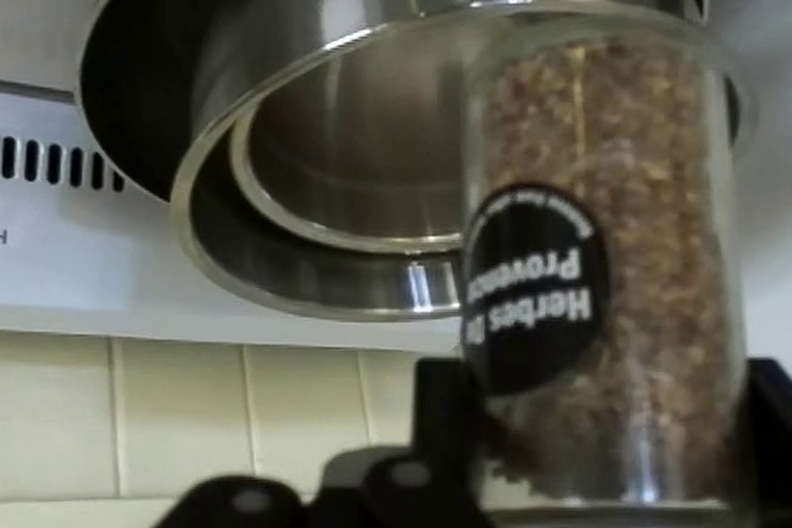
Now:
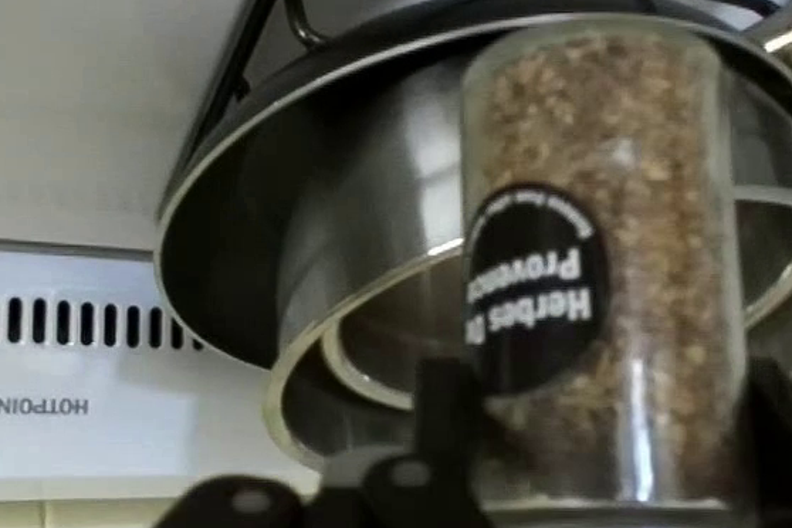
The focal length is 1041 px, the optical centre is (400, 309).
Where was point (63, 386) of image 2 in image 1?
out of view
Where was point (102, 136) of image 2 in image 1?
out of view
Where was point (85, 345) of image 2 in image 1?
[6, 178]
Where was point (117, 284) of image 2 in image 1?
[39, 121]
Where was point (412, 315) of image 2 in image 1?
[321, 151]
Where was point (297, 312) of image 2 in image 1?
[205, 113]
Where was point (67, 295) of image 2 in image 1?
out of view
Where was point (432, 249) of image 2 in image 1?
[330, 48]
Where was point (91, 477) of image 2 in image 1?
[8, 304]
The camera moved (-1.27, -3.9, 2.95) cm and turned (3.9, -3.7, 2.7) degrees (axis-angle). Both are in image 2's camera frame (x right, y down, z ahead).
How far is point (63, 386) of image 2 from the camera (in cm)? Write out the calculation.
In image 1: out of view, so can't triangulate
Depth by eye ≈ 49.9 cm
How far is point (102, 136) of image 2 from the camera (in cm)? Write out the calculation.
In image 1: out of view, so can't triangulate
Depth by eye ≈ 45.5 cm
